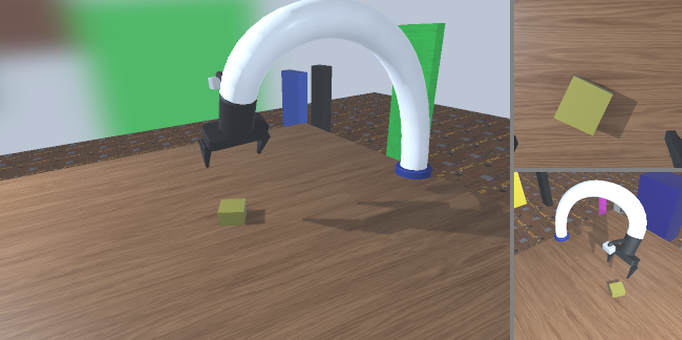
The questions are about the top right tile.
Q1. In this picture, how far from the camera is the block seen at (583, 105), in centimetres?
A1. 24 cm from the camera.

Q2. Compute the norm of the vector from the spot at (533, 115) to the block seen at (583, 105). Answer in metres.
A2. That's roughly 0.08 m.

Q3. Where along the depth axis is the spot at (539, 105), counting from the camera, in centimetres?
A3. Close to 28 cm.

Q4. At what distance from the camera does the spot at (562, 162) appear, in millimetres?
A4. Around 282 mm.

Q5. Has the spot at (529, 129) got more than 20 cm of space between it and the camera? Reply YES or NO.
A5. YES

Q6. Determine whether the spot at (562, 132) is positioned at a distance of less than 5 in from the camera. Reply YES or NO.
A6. NO

